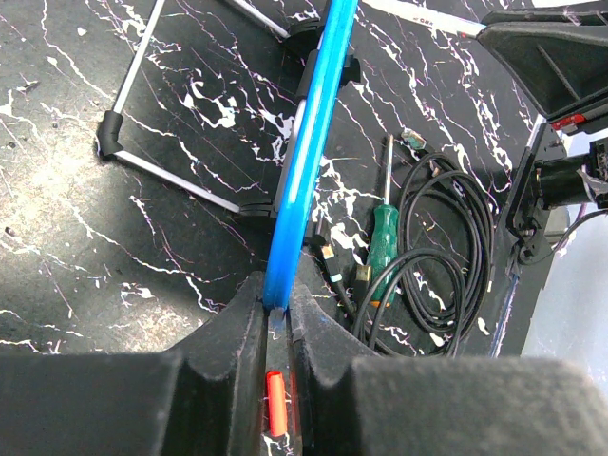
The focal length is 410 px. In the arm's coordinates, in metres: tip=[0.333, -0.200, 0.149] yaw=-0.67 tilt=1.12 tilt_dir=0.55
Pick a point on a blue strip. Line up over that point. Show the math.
Blue strip: pixel (305, 166)
Where the gripper would land: (158, 283)
Offset right in the image ≈ -0.028 m (as if seen from straight overhead; perspective puts the point's pixel right of the landing spot)
Offset up in the image ≈ 0.025 m
Image right, in the arm's axes = (cos(yaw), sin(yaw)) = (cos(-0.67), sin(-0.67)) = (0.784, -0.621)
Image up, in the arm's axes = (-sin(yaw), cos(yaw)) = (0.621, 0.784)
Move = offset right × image right + offset up × image up = -0.028 × (0.784, -0.621) + 0.025 × (0.621, 0.784) = (-0.006, 0.037) m
New position = tip + move = (0.333, -0.200) + (-0.006, 0.037) = (0.327, -0.163) m
Distance to move = √((-0.006)² + 0.037²) = 0.037 m
Lined up already (within 0.02 m)? 0.037 ≥ 0.02, so no
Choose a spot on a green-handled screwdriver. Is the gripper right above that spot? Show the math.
Green-handled screwdriver: pixel (386, 213)
Where the gripper would land: (158, 283)
Offset right in the image ≈ 0.190 m
Offset up in the image ≈ 0.061 m
Image right, in the arm's axes = (cos(yaw), sin(yaw)) = (cos(-0.67), sin(-0.67)) = (0.784, -0.621)
Image up, in the arm's axes = (-sin(yaw), cos(yaw)) = (0.621, 0.784)
Move = offset right × image right + offset up × image up = 0.190 × (0.784, -0.621) + 0.061 × (0.621, 0.784) = (0.187, -0.070) m
New position = tip + move = (0.333, -0.200) + (0.187, -0.070) = (0.520, -0.270) m
Distance to move = √(0.187² + (-0.070)²) = 0.200 m
Lined up (within 0.02 m)? 0.200 ≥ 0.02, so no
